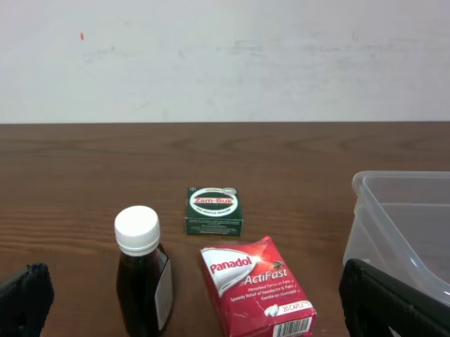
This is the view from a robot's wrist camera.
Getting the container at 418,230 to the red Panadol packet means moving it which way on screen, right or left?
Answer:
left
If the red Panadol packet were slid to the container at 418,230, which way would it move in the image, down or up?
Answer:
up
